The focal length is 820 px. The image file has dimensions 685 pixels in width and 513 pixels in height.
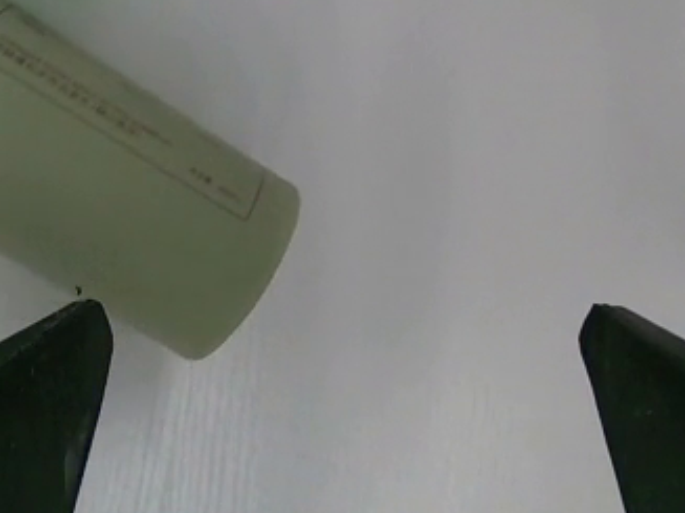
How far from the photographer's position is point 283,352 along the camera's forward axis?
1.062 feet

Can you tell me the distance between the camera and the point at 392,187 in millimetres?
346

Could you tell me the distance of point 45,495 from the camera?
12.3 centimetres

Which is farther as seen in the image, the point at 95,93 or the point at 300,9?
the point at 300,9

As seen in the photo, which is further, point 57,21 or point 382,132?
point 382,132

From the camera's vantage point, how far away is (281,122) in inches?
12.93

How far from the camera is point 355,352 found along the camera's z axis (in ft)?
1.100

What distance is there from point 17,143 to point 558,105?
25.0 cm

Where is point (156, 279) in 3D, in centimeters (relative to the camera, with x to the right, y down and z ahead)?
(-5.5, 0.7, 24.4)

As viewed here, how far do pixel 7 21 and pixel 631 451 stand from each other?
204mm

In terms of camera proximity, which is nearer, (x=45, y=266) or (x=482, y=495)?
(x=45, y=266)

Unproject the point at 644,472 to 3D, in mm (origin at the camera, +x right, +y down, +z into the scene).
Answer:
(47, 33, 126)

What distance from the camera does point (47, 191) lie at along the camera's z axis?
9.16 inches

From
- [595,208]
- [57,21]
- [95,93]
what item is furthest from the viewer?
[595,208]

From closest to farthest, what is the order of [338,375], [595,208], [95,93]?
1. [95,93]
2. [338,375]
3. [595,208]

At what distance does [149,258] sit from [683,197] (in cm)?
28.7

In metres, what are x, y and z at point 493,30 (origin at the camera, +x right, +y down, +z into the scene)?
(0.069, -0.104, 0.371)

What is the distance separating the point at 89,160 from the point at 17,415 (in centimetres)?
13.6

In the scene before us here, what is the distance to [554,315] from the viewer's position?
375mm

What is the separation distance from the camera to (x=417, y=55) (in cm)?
35.4

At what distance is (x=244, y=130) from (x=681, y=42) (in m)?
0.244

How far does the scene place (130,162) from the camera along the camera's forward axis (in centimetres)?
24.0

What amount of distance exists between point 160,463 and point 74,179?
0.120m
